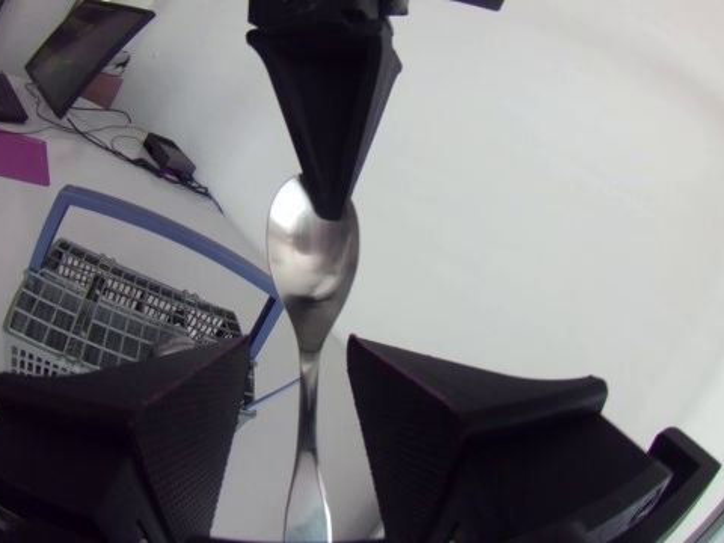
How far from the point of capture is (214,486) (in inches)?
3.46

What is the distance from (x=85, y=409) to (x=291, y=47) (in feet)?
0.48

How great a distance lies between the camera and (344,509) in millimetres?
372

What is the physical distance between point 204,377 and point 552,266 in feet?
2.27

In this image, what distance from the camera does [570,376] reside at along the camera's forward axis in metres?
0.58

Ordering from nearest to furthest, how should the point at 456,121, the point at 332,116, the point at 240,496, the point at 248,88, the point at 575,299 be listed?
the point at 332,116
the point at 240,496
the point at 575,299
the point at 456,121
the point at 248,88

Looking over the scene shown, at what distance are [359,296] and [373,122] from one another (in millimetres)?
665

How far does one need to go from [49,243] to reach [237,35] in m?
1.33

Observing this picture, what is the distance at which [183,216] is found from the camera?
77.8cm

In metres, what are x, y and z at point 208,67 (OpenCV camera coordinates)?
(-0.605, -0.855, 1.137)

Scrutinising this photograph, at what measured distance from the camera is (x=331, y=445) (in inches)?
18.43

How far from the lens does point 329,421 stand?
1.690ft

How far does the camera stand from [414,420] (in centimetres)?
7.4

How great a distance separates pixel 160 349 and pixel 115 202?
0.12m

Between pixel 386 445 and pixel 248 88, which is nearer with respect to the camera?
pixel 386 445

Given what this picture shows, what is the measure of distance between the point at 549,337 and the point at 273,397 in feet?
1.74

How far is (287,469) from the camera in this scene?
0.37 m

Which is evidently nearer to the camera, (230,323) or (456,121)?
(230,323)

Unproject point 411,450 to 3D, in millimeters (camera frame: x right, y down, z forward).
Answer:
(13, 43, 75)

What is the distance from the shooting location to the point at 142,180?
772 mm

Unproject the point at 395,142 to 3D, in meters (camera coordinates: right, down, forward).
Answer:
(0.089, -0.305, 0.780)

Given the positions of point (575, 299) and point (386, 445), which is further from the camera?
point (575, 299)

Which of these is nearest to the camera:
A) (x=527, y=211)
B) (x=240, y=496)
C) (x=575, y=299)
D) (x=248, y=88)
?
(x=240, y=496)
